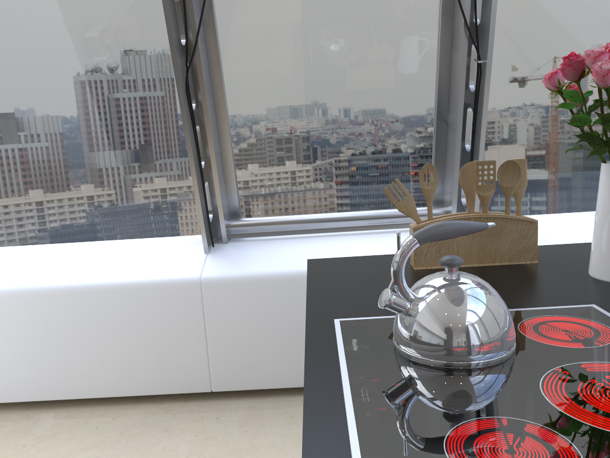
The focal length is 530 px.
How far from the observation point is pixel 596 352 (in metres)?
0.90

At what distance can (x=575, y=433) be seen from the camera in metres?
0.67

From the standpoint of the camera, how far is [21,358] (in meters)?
2.57

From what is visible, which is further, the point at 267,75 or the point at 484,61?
the point at 267,75

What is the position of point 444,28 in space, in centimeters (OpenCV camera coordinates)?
(65, -94, 248)

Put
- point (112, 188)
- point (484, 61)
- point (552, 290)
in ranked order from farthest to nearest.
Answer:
point (112, 188) > point (484, 61) > point (552, 290)

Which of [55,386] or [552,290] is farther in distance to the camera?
[55,386]

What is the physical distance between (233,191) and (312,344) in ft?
6.26

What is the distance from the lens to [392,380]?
33.3 inches

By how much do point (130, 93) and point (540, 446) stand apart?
2.49 m

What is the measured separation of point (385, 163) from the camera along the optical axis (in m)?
2.80

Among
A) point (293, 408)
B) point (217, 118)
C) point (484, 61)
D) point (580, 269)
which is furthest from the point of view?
point (217, 118)

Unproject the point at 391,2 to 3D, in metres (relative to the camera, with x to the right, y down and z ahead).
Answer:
(0.40, -1.05, 2.46)

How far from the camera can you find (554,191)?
288cm

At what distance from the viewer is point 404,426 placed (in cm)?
71

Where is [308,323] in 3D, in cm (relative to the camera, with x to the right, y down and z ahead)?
(1, 20, 114)

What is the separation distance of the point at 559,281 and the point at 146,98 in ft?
6.89

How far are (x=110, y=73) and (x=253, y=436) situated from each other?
1.84 metres

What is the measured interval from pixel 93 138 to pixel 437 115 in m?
1.77

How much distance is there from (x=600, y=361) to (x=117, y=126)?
8.06 feet

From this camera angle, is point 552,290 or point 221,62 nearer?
point 552,290

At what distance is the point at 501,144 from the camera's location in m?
2.76

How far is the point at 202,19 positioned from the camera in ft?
8.02
